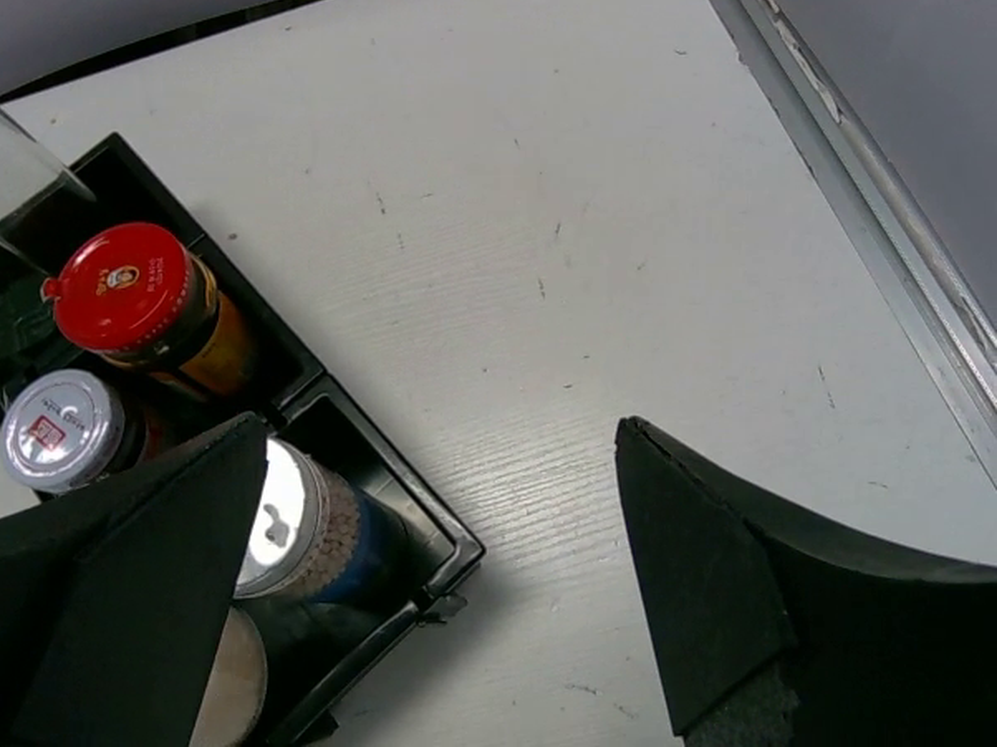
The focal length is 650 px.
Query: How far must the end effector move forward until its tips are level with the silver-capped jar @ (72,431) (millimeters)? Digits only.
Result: 89
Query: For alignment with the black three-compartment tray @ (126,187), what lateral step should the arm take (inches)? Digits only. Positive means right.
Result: -8.5
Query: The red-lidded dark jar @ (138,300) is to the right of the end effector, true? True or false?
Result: False
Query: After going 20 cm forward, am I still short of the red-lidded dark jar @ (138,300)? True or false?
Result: False
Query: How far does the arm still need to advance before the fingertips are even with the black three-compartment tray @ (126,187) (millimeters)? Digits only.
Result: 266
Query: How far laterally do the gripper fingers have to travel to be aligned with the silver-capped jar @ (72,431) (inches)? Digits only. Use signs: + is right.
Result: -7.4
